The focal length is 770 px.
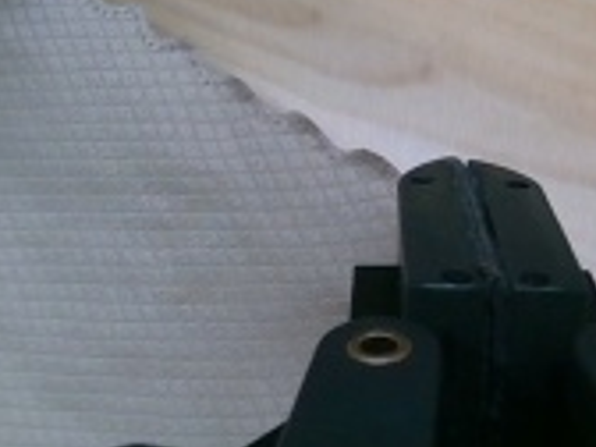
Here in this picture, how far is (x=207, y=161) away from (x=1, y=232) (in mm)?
46

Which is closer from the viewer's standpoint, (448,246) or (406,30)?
(448,246)

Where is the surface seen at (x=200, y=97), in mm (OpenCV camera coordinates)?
(-18, -23, 146)

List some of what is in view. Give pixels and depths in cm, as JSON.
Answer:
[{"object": "cloth", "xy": [40, 253], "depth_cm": 15.8}]

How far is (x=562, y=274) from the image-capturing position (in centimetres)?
7.8

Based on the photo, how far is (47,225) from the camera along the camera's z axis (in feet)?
0.519

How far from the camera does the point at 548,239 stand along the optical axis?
8.6cm

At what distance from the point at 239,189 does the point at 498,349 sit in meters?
0.071

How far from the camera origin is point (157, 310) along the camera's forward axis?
0.482ft

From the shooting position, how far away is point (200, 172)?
145mm

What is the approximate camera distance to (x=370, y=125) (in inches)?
6.86

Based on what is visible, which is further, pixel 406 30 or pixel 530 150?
pixel 406 30

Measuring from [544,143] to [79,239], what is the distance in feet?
0.323

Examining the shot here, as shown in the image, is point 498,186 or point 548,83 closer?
point 498,186

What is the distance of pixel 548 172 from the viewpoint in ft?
0.528

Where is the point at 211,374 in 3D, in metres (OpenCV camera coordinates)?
(-0.015, 0.027, 0.141)

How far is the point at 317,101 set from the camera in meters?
0.181
